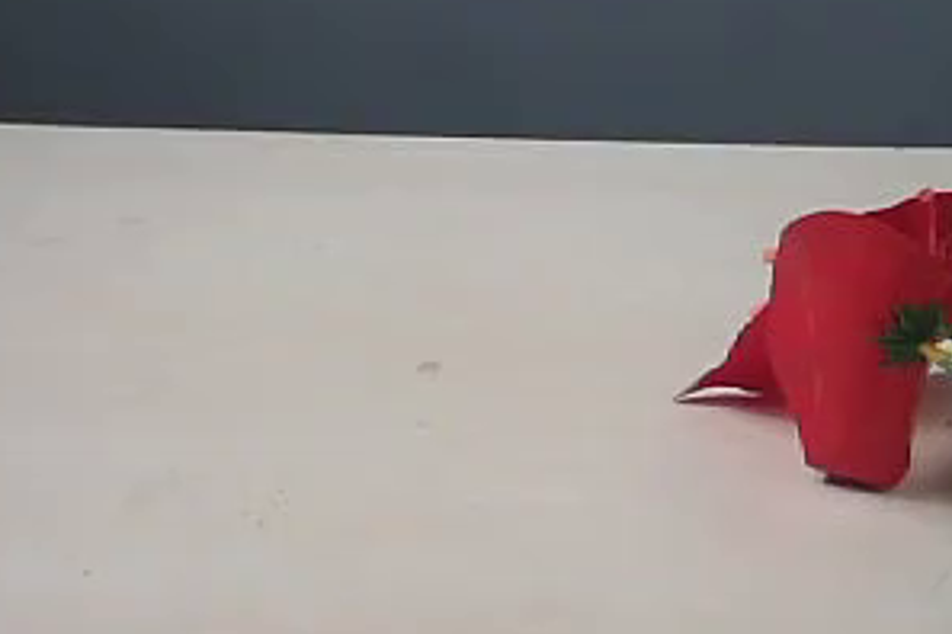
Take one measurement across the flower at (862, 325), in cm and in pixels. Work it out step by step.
Actual span ≈ 7.9 cm
Opposite edges: (795, 428), (950, 192)
Span in pixels = √((950 - 795)² + (428 - 192)²) = 282 px
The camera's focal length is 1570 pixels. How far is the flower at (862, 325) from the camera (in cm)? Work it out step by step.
Distance from the camera = focal length · actual span / span in pixels = 1570 · 7.9 / 282 = 44.0 cm
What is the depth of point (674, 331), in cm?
53.4
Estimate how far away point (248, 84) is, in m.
0.923
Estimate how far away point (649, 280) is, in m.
0.566
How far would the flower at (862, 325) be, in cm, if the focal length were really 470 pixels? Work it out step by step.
Distance from the camera = focal length · actual span / span in pixels = 470 · 7.9 / 282 = 13.2 cm
